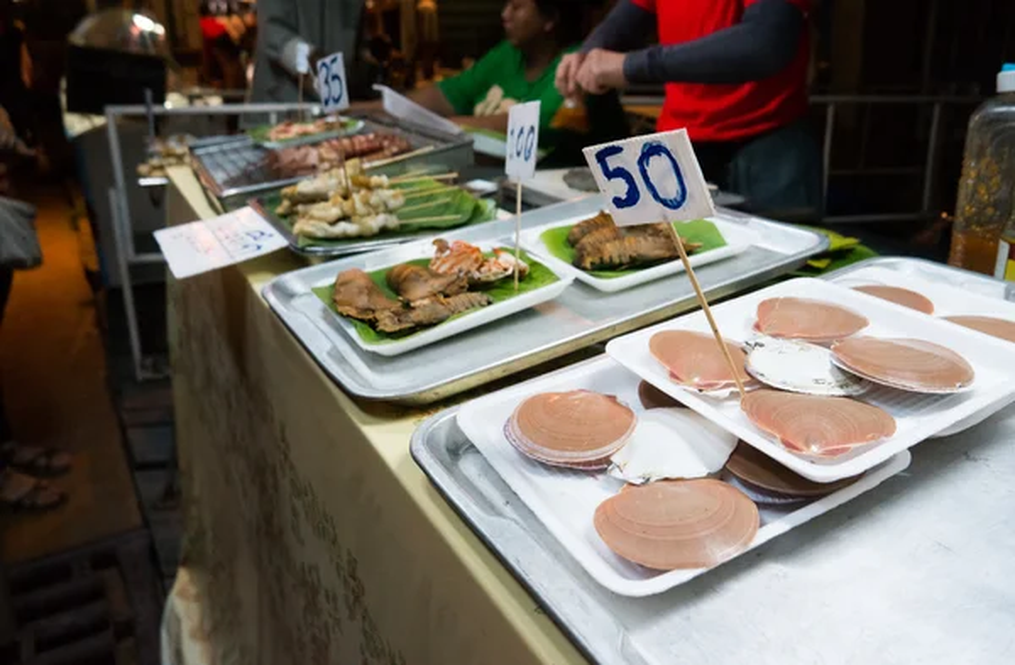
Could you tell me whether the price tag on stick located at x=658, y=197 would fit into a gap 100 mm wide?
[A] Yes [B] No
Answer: [A]
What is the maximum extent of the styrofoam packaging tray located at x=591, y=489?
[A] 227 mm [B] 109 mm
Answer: [A]
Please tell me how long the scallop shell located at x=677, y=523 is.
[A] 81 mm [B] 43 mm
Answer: [A]
